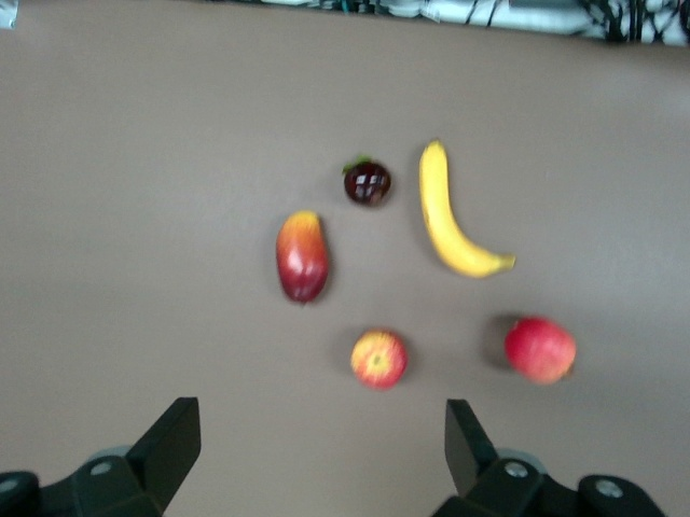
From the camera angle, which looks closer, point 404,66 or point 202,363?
point 404,66

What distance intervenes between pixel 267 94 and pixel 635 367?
61.4 centimetres

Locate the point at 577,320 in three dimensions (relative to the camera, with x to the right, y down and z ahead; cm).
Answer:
(29.9, 7.5, 54.3)

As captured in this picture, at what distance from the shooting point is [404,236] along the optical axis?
1.864 ft

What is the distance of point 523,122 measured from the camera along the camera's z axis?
548 millimetres

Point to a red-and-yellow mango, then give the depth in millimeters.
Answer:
[303,254], 530 millimeters

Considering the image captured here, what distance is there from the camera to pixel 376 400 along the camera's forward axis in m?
0.576

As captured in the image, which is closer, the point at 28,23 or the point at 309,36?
the point at 309,36

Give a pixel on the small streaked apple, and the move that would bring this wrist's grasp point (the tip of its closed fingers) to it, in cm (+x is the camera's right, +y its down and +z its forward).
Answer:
(380, 359), offset (4.9, 5.5, 34.4)

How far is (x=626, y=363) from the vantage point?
0.536 meters

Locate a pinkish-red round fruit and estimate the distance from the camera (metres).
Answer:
[538,349], 0.483 metres

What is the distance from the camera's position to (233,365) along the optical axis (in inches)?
23.55

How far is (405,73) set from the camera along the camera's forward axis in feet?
1.850

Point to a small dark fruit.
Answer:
(368,183)

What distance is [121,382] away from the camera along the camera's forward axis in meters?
0.618

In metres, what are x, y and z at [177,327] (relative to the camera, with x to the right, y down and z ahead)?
(-0.249, 0.095, 0.607)

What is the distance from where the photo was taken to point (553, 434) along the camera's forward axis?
54.8 centimetres

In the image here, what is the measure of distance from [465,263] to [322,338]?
0.218m

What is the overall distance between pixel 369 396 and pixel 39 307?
517 millimetres

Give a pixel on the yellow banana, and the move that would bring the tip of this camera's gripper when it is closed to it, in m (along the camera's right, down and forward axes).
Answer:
(449,220), offset (0.137, -0.116, 0.362)

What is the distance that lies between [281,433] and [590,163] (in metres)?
0.556
